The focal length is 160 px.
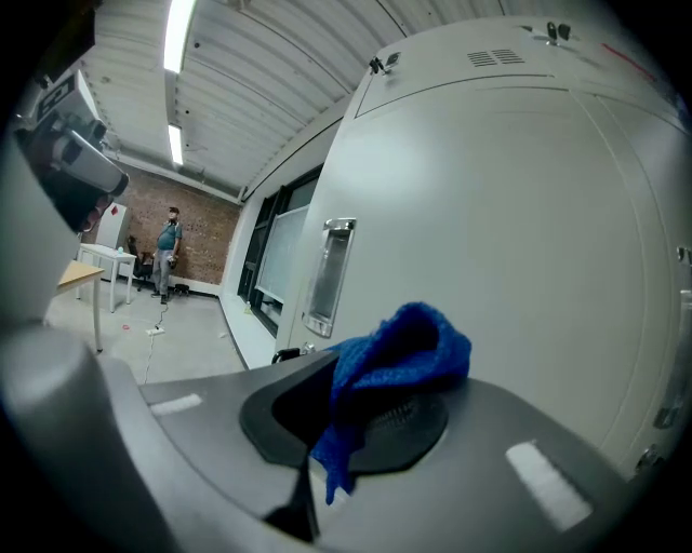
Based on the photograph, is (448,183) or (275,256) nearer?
(448,183)

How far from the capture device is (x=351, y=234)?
0.430 ft

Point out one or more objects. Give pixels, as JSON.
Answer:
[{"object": "pale grey locker door", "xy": [508, 238]}, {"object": "bunched blue cloth", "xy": [402, 351]}, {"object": "person", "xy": [167, 254]}]

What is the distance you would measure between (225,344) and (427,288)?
2565 millimetres

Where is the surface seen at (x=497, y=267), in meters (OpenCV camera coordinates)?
(0.074, -0.003, 0.064)

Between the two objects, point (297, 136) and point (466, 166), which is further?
point (297, 136)

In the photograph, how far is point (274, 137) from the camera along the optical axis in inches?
70.07

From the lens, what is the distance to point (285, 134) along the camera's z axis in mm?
1725

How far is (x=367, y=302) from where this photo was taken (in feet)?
0.358

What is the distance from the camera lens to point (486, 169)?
0.073 m

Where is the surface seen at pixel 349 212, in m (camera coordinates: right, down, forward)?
(0.000, -0.054, 0.139)

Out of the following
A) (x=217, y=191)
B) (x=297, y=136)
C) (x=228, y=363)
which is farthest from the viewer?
(x=217, y=191)

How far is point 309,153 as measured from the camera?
174.6 cm

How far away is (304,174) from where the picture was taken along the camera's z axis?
214.5 centimetres

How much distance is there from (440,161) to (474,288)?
0.090 m

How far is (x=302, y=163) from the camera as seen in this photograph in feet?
6.397

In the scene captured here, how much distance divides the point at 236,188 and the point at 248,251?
1.773m

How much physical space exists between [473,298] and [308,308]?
126 mm
